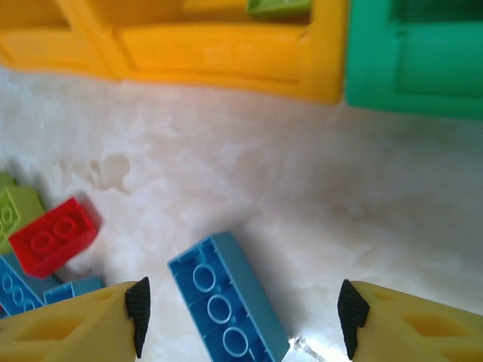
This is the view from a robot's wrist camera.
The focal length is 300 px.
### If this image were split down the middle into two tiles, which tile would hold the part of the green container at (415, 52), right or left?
right

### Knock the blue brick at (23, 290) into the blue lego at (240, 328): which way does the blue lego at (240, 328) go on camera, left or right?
right

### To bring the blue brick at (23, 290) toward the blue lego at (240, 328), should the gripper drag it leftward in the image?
no

